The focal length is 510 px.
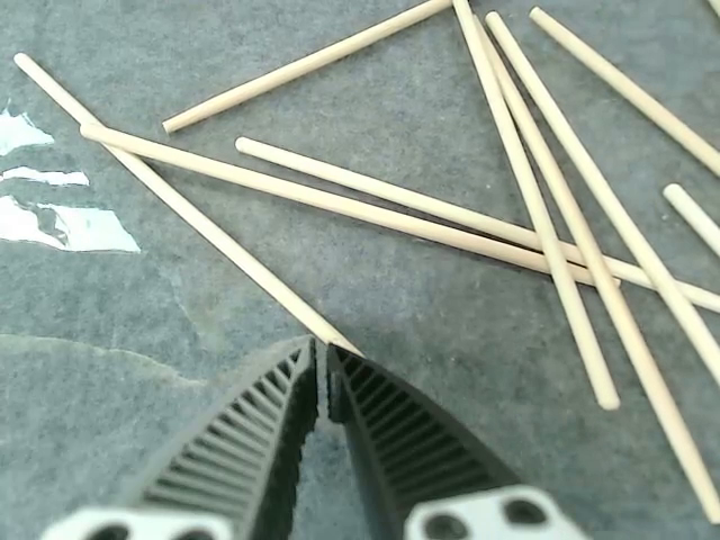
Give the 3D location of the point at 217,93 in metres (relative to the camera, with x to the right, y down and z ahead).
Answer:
(-0.055, -0.069, 0.199)

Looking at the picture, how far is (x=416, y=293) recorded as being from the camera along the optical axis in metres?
0.170

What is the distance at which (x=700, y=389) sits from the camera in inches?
6.27

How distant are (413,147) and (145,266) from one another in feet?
0.342

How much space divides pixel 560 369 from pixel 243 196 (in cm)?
12.2

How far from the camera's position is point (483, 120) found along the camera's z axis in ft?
0.641

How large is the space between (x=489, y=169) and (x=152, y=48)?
14.3 cm

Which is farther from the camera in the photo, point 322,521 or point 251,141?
point 251,141

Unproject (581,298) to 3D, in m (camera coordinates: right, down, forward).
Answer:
(0.074, 0.009, 0.170)

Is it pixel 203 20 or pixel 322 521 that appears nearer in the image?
pixel 322 521

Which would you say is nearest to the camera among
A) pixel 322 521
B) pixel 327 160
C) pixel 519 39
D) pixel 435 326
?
pixel 322 521

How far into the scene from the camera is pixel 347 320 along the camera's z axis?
0.166 m

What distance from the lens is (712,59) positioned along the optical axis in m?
0.207

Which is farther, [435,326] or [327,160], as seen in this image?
[327,160]

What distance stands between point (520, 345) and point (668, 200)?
0.080m

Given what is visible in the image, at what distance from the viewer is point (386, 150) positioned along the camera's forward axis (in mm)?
190

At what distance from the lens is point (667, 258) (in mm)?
176

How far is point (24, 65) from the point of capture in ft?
0.662

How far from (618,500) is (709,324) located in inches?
2.60

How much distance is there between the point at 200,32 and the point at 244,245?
0.327ft

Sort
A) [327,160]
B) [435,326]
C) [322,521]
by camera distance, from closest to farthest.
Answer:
[322,521], [435,326], [327,160]

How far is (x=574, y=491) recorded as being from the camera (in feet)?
0.486

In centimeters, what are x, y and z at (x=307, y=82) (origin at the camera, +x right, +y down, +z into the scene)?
(-2.0, -7.4, 20.1)
